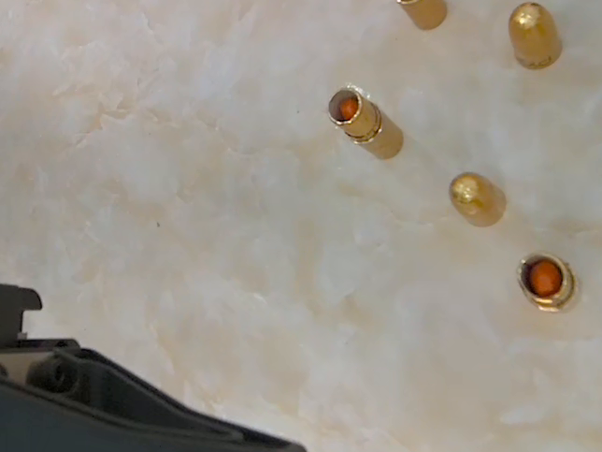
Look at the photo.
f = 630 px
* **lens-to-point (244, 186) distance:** 36.0 centimeters
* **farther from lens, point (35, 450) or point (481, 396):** point (481, 396)
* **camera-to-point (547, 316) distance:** 28.8 centimeters
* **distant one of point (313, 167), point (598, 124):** point (313, 167)
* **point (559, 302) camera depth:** 25.2 centimeters
